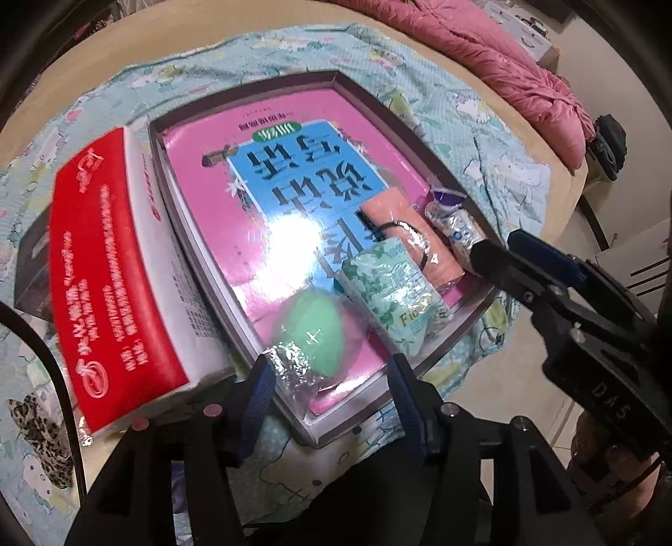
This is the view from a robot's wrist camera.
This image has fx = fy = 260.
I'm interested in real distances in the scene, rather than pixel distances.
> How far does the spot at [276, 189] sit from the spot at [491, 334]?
I'd say 24 centimeters.
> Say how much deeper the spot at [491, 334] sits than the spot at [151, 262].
Depth difference is 12 centimeters.
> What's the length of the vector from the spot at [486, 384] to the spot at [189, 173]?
That's roughly 95 centimeters.
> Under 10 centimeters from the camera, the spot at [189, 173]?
No
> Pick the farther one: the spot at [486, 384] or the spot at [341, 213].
I think the spot at [486, 384].
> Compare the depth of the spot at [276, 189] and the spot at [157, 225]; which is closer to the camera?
It's the spot at [157, 225].
